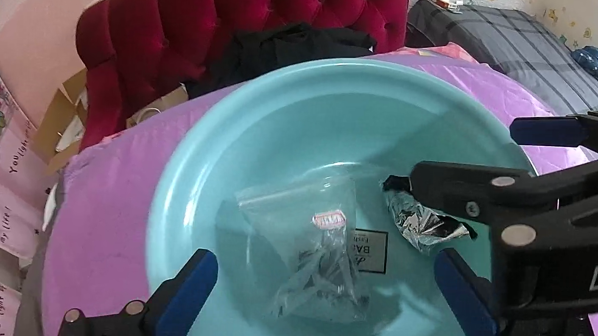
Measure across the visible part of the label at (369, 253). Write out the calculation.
Physical size ~ 3.7 cm
Edge pixels: (368, 272), (371, 230)
Size in the image = sqrt((371 - 368)**2 + (272 - 230)**2) = 42 px
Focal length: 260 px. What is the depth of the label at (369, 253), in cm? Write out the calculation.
Depth = focal length * physical size / size in the image = 260 * 3.7 / 42 = 22.9 cm
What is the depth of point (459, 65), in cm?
36.2
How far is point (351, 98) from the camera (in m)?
0.22
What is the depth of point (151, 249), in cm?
12.1
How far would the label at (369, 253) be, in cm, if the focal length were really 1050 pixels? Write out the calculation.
Depth = focal length * physical size / size in the image = 1050 * 3.7 / 42 = 92.5 cm
